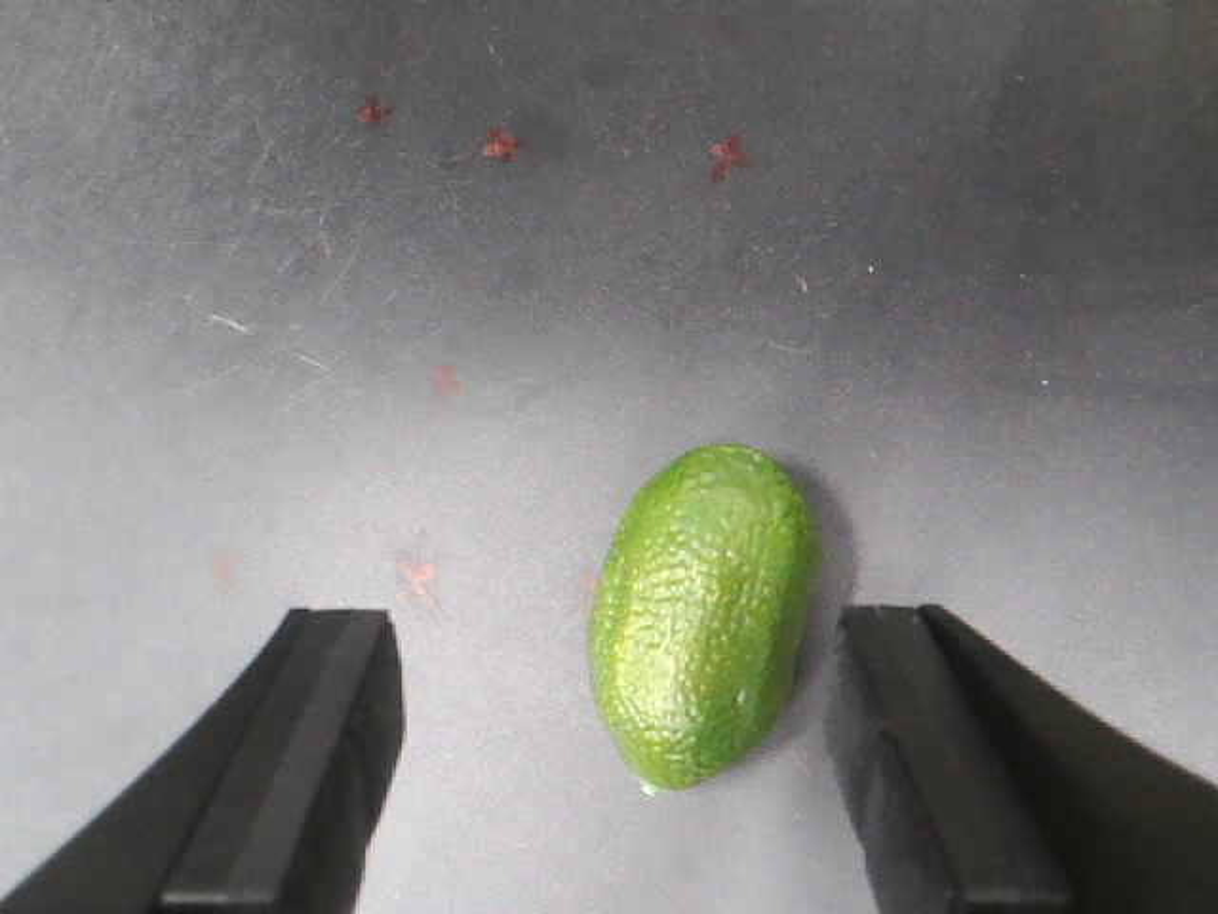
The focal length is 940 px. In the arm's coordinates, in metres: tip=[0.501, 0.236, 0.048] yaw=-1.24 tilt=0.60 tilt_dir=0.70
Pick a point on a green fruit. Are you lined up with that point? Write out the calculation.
Green fruit: pixel (705, 591)
Going straight down, the gripper lands at: (698, 635)
Gap right in the picture ~ 0.002 m
Gap up in the picture ~ 0.010 m
Picture right, in the arm's axes = (cos(yaw), sin(yaw)) = (cos(-1.24), sin(-1.24)) = (0.325, -0.946)
Picture up, in the arm's axes = (-sin(yaw), cos(yaw)) = (0.946, 0.325)
Move = gap right * picture right + gap up * picture up = 0.002 * (0.325, -0.946) + 0.010 * (0.946, 0.325) = (0.010, 0.001) m
Target = tip + move = (0.501, 0.236) + (0.010, 0.001) = (0.511, 0.237) m
Length of the move = sqrt(0.010**2 + 0.001**2) = 0.010 m
Lined up (within 0.02 m)? 0.010 < 0.02, so yes
